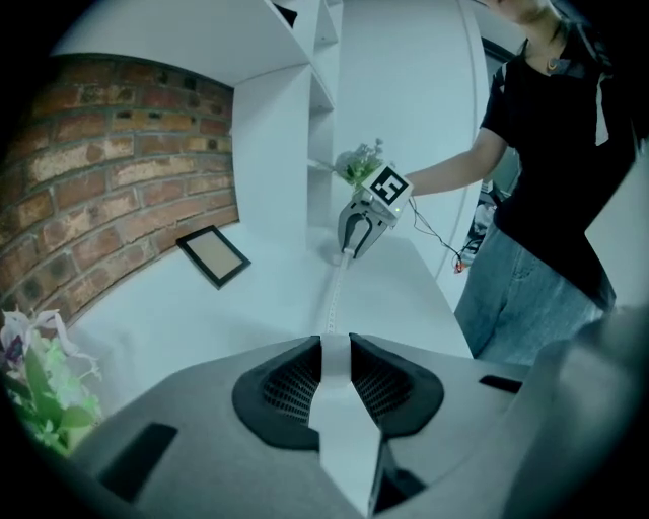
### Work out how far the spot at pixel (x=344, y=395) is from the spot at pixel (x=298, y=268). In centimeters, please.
28.7 cm

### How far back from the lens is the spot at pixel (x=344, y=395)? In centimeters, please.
14.2 cm

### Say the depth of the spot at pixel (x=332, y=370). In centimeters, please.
8.7 cm

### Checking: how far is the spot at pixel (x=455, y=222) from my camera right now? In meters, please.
0.766 m

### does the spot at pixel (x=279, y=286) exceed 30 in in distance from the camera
no

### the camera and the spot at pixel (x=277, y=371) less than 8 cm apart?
yes

